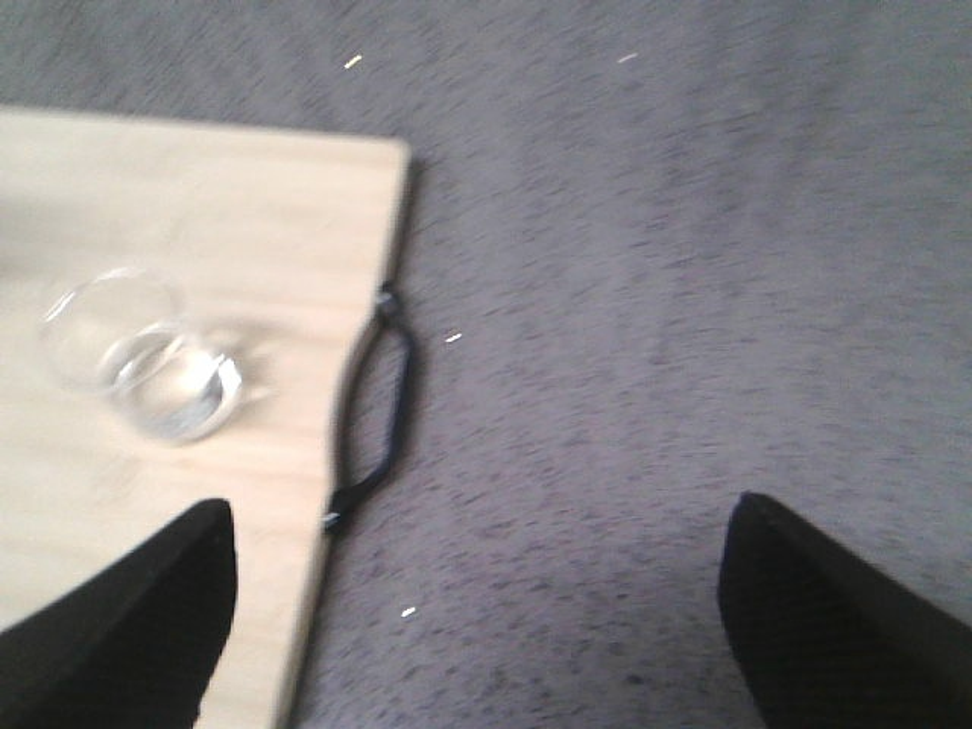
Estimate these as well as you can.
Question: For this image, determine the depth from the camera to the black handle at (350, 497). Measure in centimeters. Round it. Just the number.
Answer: 29

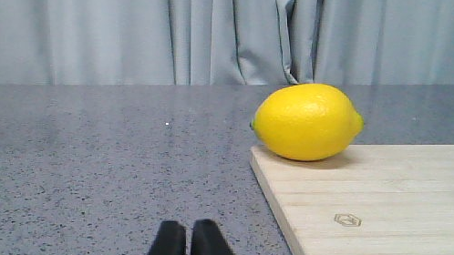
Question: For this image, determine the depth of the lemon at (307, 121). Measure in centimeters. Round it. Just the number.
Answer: 36

